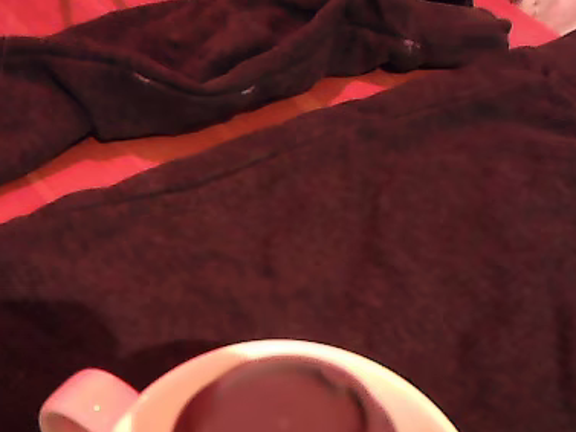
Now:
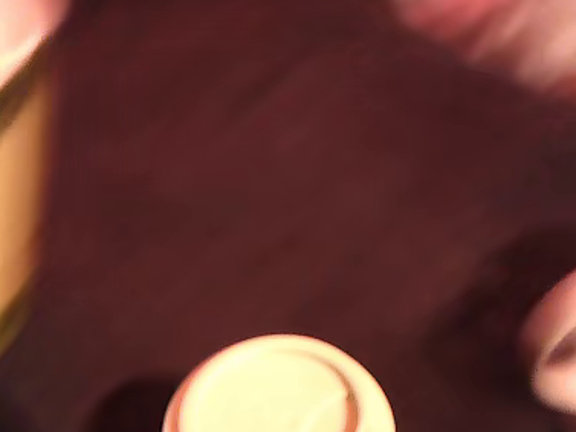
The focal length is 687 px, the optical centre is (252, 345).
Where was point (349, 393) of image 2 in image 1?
moved
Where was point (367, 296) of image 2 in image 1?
out of view
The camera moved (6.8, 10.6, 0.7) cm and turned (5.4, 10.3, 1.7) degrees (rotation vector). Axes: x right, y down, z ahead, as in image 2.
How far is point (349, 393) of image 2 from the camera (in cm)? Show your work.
Same point in image 1: it moved, so can't triangulate
Depth by eye ≈ 9.9 cm
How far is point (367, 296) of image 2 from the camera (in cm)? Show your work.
Same point in image 1: out of view, so can't triangulate
Depth by eye ≈ 22.2 cm
